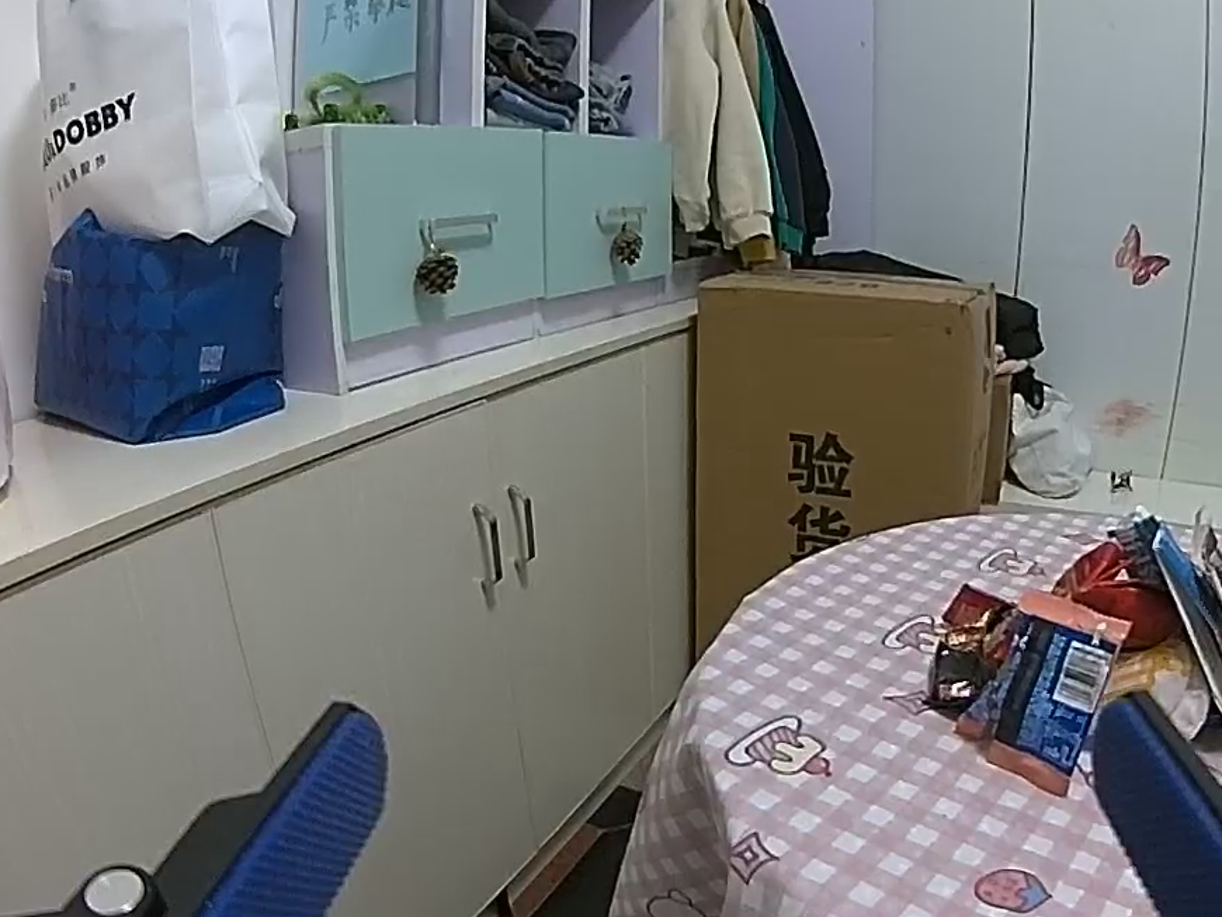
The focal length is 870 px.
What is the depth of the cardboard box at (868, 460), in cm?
141.1
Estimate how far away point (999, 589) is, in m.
0.608
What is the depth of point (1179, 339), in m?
1.721
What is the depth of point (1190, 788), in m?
0.085
